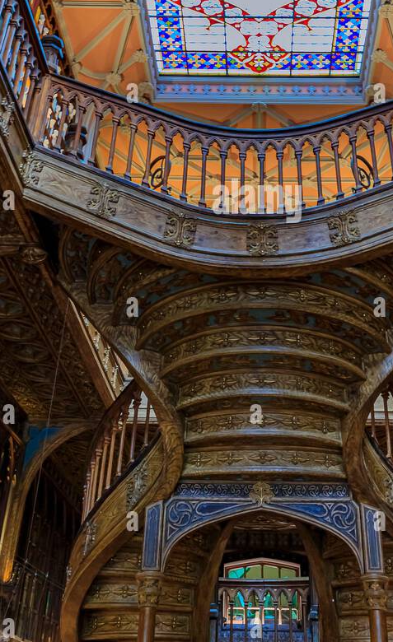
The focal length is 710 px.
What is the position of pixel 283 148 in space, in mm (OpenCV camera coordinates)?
(787, -1561, 6243)

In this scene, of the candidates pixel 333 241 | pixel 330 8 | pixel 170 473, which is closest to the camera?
pixel 333 241

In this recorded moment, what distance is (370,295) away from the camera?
5926 mm

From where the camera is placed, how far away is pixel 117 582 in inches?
285

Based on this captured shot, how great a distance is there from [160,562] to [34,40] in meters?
4.84

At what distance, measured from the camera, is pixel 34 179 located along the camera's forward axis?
18.3 ft

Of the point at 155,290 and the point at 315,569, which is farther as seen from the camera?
the point at 315,569

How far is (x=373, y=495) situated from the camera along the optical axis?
6546 mm

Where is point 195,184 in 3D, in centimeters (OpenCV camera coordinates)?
(-2, -264, 1355)

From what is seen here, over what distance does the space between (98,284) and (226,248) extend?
1231mm

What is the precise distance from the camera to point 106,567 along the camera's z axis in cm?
723

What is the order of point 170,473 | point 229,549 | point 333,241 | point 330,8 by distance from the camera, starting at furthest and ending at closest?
point 229,549 → point 330,8 → point 170,473 → point 333,241

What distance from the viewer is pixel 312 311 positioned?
5.93 m

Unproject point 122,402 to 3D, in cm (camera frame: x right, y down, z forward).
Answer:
(-75, 81, 751)

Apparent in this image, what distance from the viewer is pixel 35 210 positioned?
562 centimetres

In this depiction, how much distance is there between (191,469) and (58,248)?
237 cm

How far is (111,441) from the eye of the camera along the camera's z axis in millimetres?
7606

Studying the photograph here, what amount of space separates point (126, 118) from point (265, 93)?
17.3 ft

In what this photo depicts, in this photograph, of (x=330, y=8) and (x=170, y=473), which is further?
(x=330, y=8)

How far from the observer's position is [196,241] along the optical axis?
18.7 ft

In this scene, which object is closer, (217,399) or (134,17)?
(217,399)

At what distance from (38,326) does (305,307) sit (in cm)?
319

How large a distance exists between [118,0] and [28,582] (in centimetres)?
851
